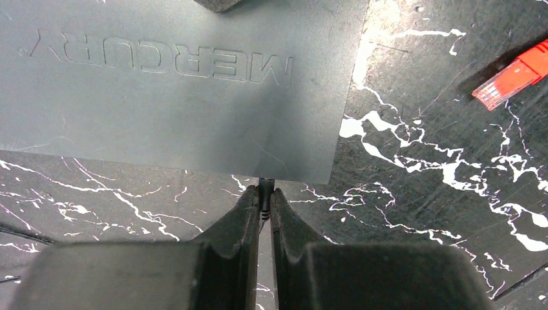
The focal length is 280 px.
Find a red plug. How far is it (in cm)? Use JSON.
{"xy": [526, 71], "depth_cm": 12.4}
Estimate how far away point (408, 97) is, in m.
0.140
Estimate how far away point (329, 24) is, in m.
0.103
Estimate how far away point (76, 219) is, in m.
0.180
